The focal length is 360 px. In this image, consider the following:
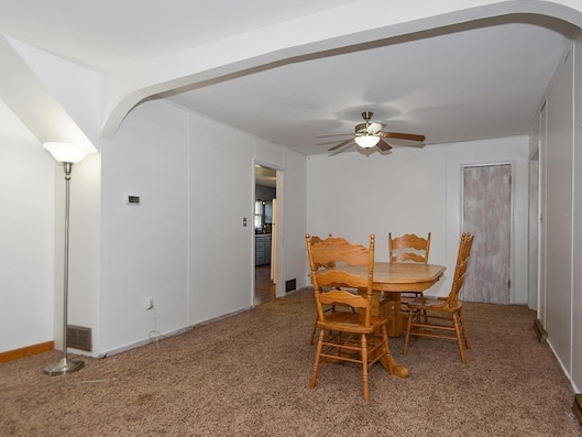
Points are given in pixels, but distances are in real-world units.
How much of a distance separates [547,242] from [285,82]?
2794 mm

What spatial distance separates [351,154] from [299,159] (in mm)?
884

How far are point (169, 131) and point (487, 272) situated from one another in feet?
15.3

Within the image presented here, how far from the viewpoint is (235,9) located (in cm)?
220

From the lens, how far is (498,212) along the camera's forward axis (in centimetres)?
510

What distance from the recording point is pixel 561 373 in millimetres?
2499

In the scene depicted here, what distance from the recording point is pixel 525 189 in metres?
4.92

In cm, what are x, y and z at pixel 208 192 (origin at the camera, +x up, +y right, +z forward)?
(30, -95, 429)

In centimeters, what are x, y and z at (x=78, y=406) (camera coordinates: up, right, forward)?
(-115, -129, 224)

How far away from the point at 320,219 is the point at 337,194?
0.53m

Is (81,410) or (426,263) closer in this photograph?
(81,410)

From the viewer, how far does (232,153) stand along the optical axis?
4.69m

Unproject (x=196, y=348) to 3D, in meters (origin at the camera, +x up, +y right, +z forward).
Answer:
(-1.19, -0.86, 3.31)

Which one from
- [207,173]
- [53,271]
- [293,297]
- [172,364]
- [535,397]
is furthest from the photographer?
[293,297]

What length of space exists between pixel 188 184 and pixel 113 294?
1367mm

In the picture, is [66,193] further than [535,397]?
Yes

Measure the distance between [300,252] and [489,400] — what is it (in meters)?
4.17

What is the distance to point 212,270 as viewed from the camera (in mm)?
4316

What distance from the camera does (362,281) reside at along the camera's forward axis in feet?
7.58

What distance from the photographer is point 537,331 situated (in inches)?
136

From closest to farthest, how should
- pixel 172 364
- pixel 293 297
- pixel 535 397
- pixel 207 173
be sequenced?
pixel 535 397 < pixel 172 364 < pixel 207 173 < pixel 293 297

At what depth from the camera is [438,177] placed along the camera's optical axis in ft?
17.8
